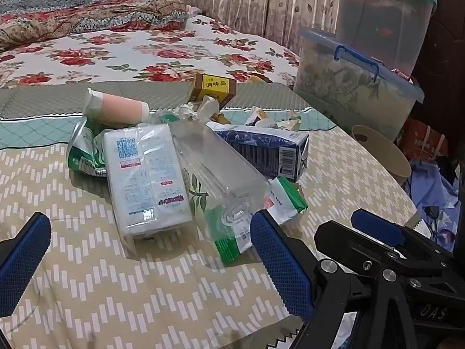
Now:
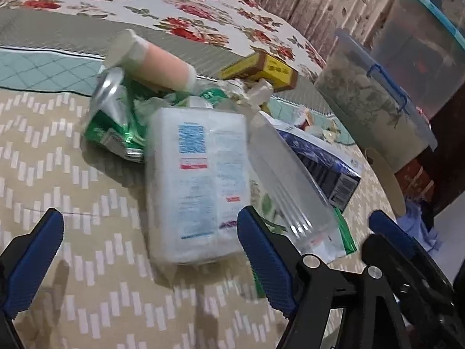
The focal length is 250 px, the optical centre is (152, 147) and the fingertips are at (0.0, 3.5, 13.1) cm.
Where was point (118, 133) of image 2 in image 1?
[87, 159]
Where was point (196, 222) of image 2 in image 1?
[138, 202]
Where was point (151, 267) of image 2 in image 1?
[123, 247]
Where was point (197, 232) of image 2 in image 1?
[140, 209]
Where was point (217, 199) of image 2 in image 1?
[153, 184]
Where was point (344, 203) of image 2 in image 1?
[293, 172]
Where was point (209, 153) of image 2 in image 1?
[141, 154]
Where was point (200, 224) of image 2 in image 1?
[141, 203]
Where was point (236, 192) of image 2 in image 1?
[168, 177]
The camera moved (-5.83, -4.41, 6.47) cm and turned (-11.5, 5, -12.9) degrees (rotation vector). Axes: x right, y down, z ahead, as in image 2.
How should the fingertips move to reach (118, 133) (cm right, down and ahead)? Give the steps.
In image 1: (87, 159)
Lens distortion: small
Without the rotation = (87, 159) rotated by (11.5, -5, 12.9) degrees = (67, 90)
Disparity in x = 67 - 118 = -51 px
Pixels from centre = 67 - 152 = -85 px
Depth = (focal length * move right - pixels from centre * move ahead) / disparity = (250 * (-5.83) - (-85) * 6.47) / (-51) = (-1457.5 - (-549.95)) / (-51) = -907.55 / (-51) = 17.8 cm
Right of the camera = (x - centre x) * depth / focal length = (118 - 152) * 17.8 / 250 = -2.4 cm
Down from the camera = (y - centre y) * depth / focal length = (133 - 147) * 17.8 / 250 = -1.0 cm
From the fingertips = (right, down, depth) - fingertips = (-2.4, -1.0, 17.8) - (0.0, 3.5, 13.1) = (-2.4, -4.5, 4.7) cm
Between the fingers? no
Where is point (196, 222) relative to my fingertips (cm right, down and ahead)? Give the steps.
In image 1: (138, 202)
Lens distortion: small
Without the rotation = (138, 202) rotated by (11.5, -5, 12.9) degrees = (110, 145)
Disparity in x = 110 - 196 = -86 px
Pixels from centre = 110 - 152 = -42 px
Depth = (focal length * move right - pixels from centre * move ahead) / disparity = (250 * (-5.83) - (-42) * 6.47) / (-86) = (-1457.5 - (-271.74)) / (-86) = -1185.76 / (-86) = 13.8 cm
Right of the camera ≈ 2.5 cm
Down from the camera ≈ 4.3 cm
From the fingertips = (right, down, depth) - fingertips = (2.5, 4.3, 13.8) - (0.0, 3.5, 13.1) = (2.5, 0.8, 0.7) cm
Between the fingers? maybe
